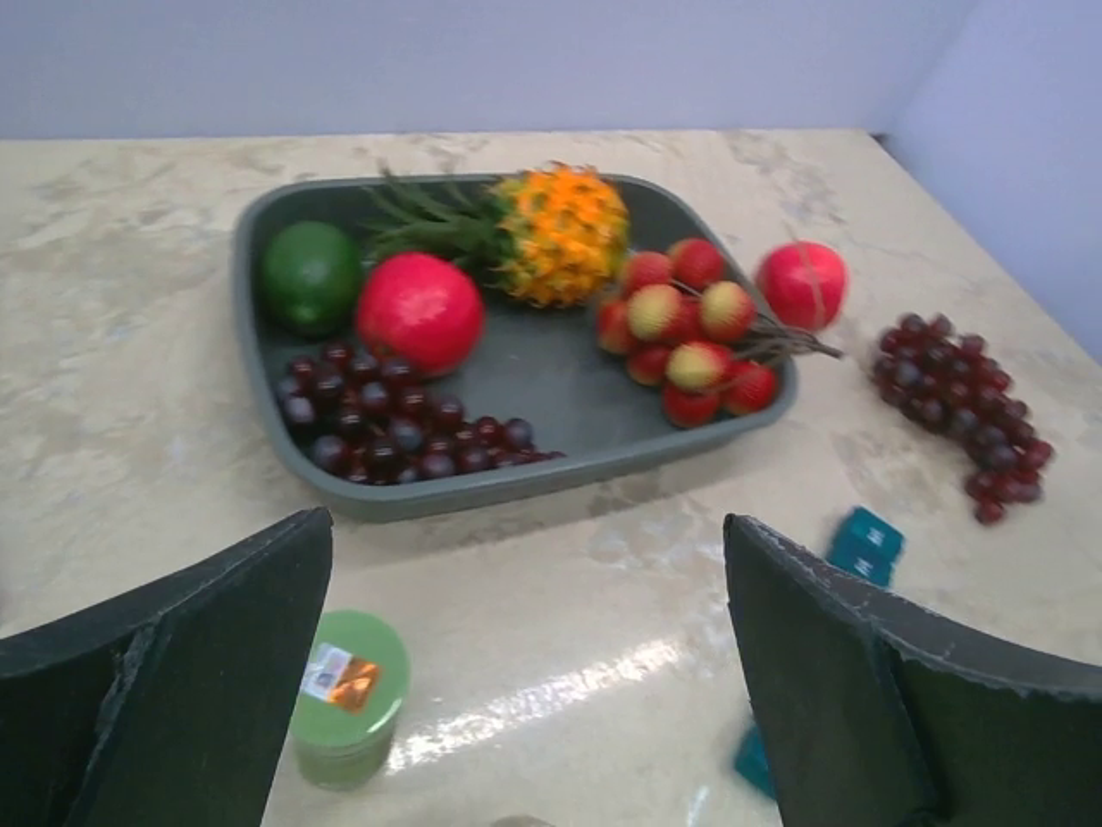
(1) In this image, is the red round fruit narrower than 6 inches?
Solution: Yes
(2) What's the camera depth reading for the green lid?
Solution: 9.4 inches
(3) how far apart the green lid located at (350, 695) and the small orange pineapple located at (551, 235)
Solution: 12.5 inches
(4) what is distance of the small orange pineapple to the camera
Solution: 17.9 inches
